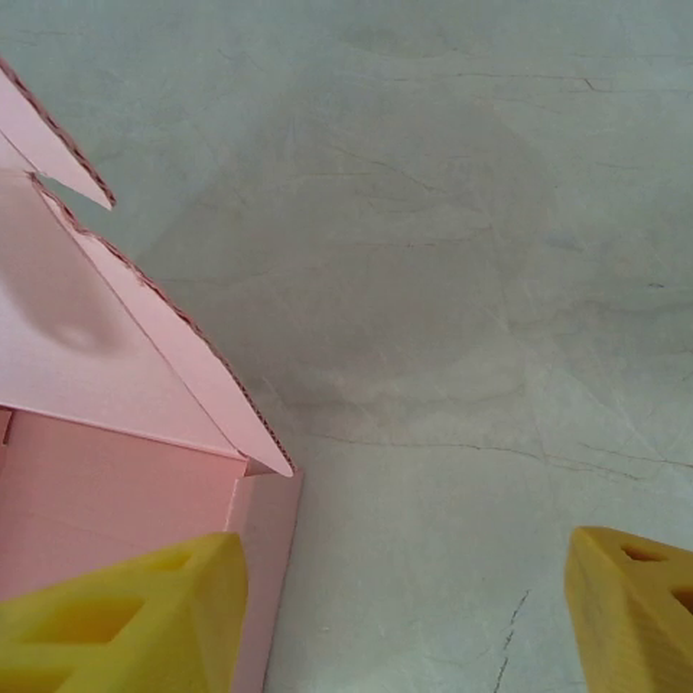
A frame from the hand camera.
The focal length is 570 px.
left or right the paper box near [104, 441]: left
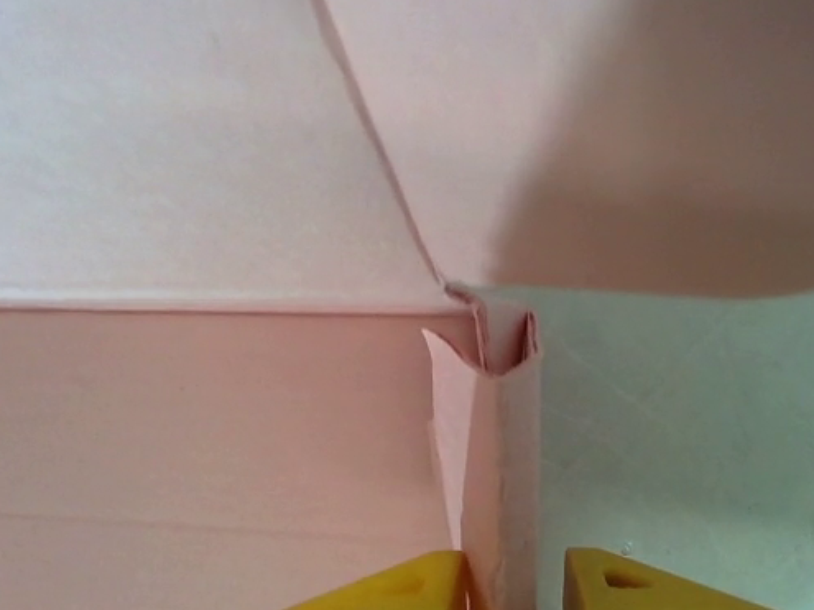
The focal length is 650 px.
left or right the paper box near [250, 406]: left
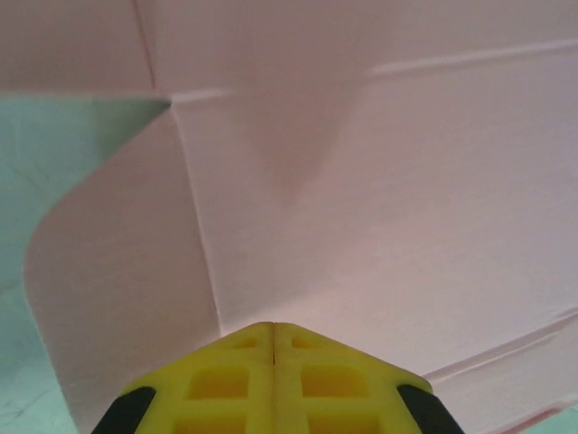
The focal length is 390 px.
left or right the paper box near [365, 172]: right
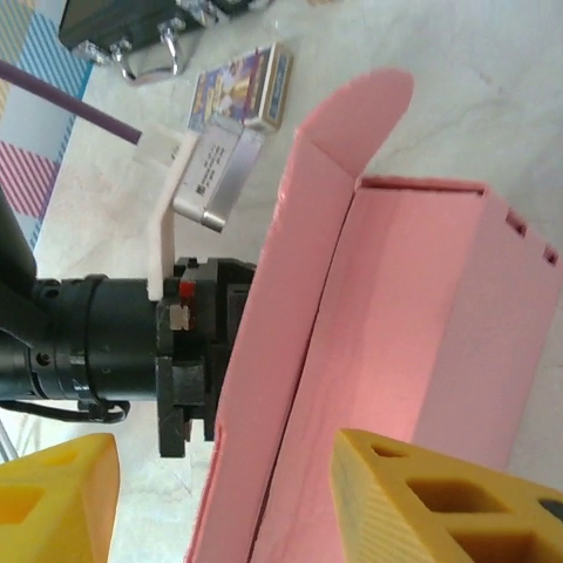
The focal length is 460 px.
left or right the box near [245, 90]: right
